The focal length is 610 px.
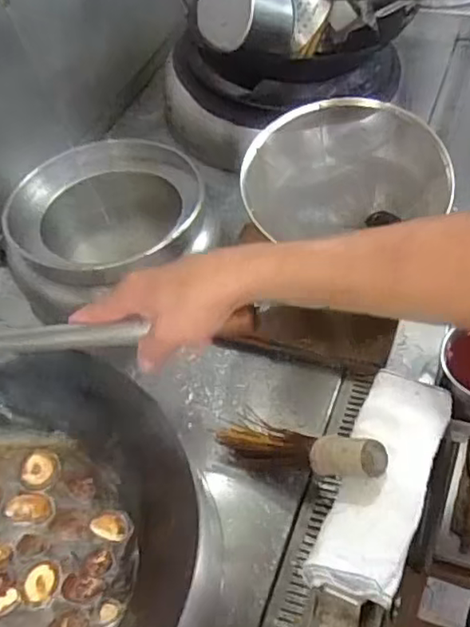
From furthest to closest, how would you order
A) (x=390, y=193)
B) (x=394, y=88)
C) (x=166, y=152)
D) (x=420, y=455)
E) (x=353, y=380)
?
(x=394, y=88) → (x=166, y=152) → (x=353, y=380) → (x=390, y=193) → (x=420, y=455)

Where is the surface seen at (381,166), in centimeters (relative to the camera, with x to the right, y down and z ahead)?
(22.8, -22.0, 91.3)

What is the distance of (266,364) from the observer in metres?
1.016

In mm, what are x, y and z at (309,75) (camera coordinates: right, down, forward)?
(169, -494, 1311)

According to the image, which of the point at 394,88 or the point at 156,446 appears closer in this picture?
the point at 156,446

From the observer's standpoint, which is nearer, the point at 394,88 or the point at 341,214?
the point at 341,214

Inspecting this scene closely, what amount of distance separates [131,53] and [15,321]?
67.1 cm

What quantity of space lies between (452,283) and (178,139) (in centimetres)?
112.4

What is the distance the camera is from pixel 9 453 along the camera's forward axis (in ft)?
2.456

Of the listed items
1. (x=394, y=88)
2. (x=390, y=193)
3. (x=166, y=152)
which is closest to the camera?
(x=390, y=193)

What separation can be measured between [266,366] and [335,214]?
285 mm

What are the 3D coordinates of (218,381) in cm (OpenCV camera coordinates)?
(-1.9, 11.6, 100.7)

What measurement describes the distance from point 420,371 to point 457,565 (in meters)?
0.758

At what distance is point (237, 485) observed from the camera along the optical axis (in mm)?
868

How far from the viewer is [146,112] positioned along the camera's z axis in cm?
156.4

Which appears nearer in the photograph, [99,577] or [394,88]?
[99,577]

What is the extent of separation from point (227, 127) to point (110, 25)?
0.321m

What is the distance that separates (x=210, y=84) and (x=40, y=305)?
0.605 meters

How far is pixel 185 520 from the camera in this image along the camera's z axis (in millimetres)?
704

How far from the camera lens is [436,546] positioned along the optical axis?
4.460 ft

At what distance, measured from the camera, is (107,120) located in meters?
1.530

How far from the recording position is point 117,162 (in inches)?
48.72

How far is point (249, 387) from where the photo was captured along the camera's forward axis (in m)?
0.989
